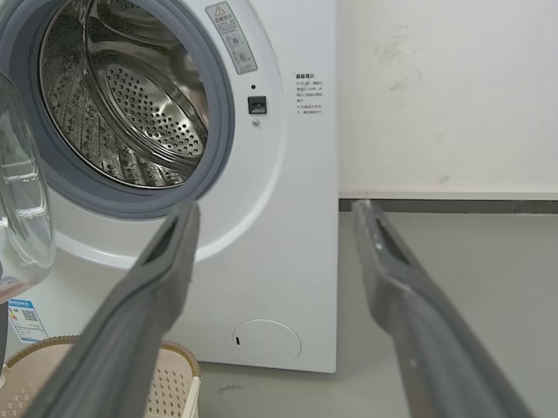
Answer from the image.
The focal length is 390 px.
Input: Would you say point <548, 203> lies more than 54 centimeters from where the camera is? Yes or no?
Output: Yes.
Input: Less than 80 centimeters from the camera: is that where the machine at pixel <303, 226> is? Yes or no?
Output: Yes.
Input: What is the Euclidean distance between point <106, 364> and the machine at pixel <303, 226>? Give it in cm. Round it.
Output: 47 centimeters.
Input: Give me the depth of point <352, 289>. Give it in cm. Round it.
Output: 89 centimeters.
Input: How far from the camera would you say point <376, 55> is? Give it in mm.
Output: 957 millimeters.
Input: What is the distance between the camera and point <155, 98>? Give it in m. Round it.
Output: 0.87 meters.
